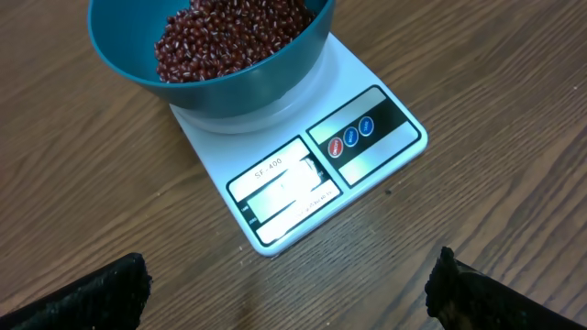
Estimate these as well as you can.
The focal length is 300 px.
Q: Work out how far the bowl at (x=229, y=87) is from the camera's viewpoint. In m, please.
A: 0.163 m
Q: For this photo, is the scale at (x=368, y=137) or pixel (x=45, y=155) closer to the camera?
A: The scale at (x=368, y=137)
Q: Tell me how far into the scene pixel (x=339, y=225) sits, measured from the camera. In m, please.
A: 0.220 m
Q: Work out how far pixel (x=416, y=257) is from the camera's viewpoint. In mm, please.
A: 204 mm
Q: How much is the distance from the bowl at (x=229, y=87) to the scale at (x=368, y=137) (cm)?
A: 11.1 cm
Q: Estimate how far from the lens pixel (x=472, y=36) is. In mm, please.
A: 264 mm
